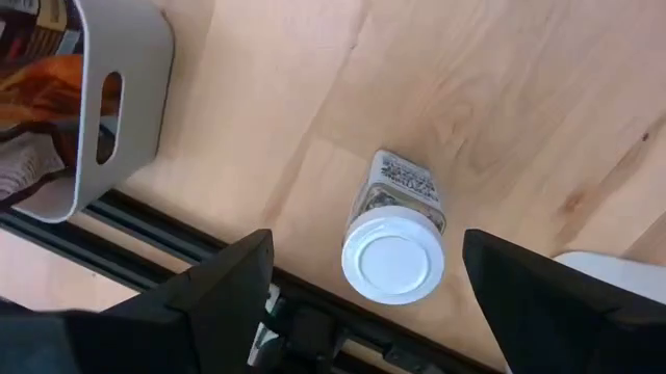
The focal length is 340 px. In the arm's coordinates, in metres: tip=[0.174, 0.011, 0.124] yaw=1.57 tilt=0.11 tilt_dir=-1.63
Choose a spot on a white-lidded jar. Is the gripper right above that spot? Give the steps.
White-lidded jar: pixel (395, 250)
Where the gripper would land: (370, 189)
Offset right in the image ≈ 0.012 m
Offset up in the image ≈ -0.018 m
Image right, in the arm's axes = (cos(yaw), sin(yaw)) = (cos(1.57), sin(1.57)) = (0.001, 1.000)
Image up, in the arm's axes = (-sin(yaw), cos(yaw)) = (-1.000, 0.001)
Move = offset right · image right + offset up · image up = 0.012 · (0.001, 1.000) + (-0.018) · (-1.000, 0.001) = (0.018, 0.012) m
New position = tip + move = (0.174, 0.011) + (0.018, 0.012) = (0.192, 0.023) m
Length of the move = √(0.018² + 0.012²) = 0.022 m
Lined up (within 0.02 m)? 0.022 ≥ 0.02, so no
